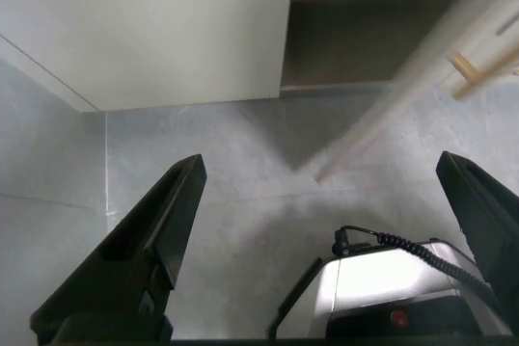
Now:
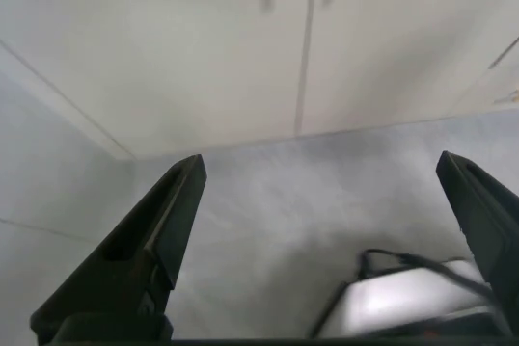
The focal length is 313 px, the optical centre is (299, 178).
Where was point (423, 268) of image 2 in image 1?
[403, 250]
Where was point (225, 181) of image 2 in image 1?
[200, 140]
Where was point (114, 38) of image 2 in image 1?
out of view
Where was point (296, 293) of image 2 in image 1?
[270, 261]
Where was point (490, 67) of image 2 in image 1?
[497, 35]
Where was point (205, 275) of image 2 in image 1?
hidden
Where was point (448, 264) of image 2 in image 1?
[428, 246]
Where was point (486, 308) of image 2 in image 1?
[459, 291]
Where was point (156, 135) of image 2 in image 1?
[119, 85]
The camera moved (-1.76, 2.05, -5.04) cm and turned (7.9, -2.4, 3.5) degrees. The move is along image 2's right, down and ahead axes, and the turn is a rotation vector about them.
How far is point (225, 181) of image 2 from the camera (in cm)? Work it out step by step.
Match in image 1: (200, 140)
Lens distortion: small
Corrected for the turn = (200, 140) rotated by (-7.9, 2.4, -3.5) degrees = (214, 189)
Parallax in x = 214 - 225 = -11 px
Pixels from centre = 214 - 299 = -85 px
Depth = (focal length * move right - pixels from centre * move ahead) / parallax = (313 * (-1.76) - (-85) * (-5.04)) / (-11) = (-550.88 - 428.4) / (-11) = -979.28 / (-11) = 89.0 cm
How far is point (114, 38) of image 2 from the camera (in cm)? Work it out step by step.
Match in image 1: out of view, so can't triangulate
Depth by eye: about 41.8 cm
